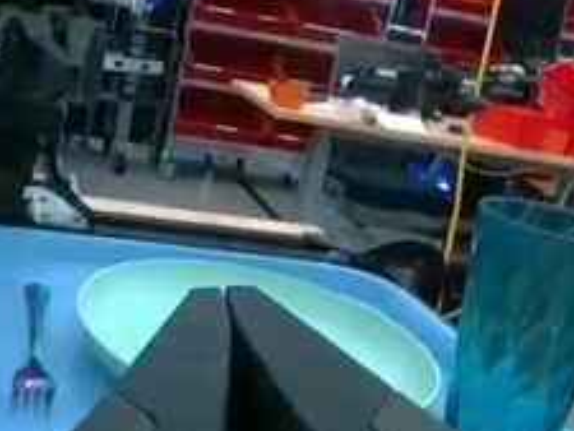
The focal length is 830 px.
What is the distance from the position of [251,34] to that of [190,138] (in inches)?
23.96

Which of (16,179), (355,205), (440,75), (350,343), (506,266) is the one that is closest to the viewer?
(506,266)

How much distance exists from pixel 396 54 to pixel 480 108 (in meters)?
0.335

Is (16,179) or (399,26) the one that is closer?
(16,179)

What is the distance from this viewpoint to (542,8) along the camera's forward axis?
4.097 m

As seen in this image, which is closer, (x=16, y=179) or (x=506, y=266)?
(x=506, y=266)

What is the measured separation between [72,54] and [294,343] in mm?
485

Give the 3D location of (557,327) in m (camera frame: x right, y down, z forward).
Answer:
(0.145, 0.061, 0.493)

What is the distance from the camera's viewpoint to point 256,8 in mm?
4220

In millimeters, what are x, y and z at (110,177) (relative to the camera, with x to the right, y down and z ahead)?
(-823, -178, 3777)

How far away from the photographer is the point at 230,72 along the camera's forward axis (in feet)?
13.779

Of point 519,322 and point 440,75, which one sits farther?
point 440,75

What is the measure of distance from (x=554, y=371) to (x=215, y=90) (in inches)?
148.23

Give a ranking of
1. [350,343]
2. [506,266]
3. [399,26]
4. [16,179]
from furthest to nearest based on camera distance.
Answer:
1. [399,26]
2. [16,179]
3. [350,343]
4. [506,266]

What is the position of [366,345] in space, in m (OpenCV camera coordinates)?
(0.054, 0.094, 0.625)

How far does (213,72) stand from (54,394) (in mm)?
3800

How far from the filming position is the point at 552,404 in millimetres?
505

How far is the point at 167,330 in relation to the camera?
90mm

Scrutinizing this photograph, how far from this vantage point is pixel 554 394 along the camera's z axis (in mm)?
503

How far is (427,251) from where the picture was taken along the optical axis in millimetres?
838

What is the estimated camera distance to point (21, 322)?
555 mm

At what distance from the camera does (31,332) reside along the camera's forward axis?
0.541 metres

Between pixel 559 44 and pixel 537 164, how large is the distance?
159.1 cm
